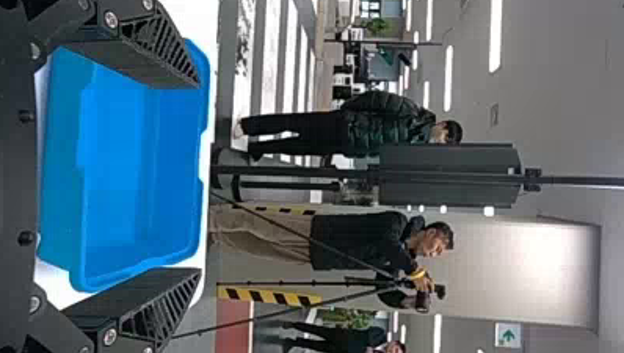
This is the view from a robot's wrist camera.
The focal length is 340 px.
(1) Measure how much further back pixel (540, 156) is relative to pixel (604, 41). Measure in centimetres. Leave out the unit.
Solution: 78
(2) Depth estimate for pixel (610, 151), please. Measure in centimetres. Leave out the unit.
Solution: 227
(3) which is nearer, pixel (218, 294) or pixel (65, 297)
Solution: pixel (65, 297)
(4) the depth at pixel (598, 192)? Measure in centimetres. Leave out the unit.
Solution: 233
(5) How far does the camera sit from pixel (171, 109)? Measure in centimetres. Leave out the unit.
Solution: 55
